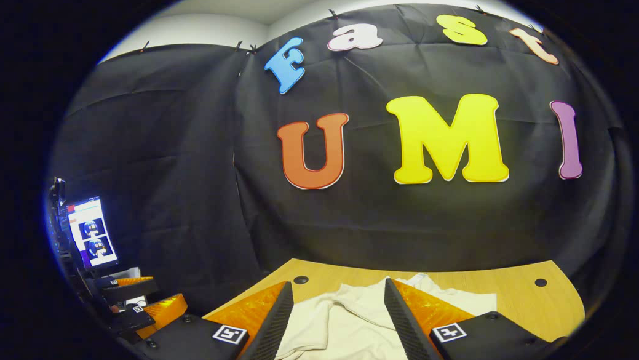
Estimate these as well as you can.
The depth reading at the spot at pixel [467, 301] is 31.0 cm.
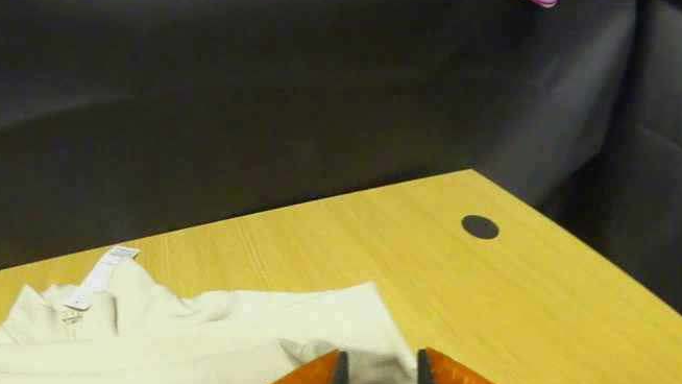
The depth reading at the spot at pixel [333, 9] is 28.2 cm.
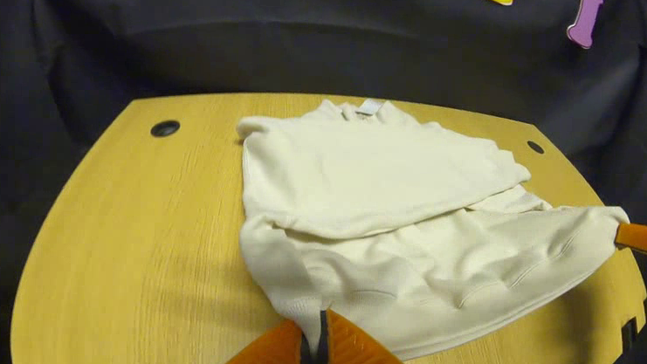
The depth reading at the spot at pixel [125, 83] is 47.3 cm.
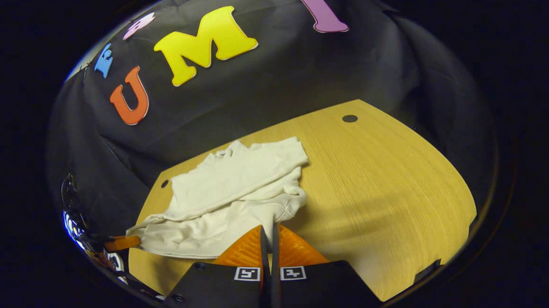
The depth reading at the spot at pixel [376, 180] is 25.2 cm.
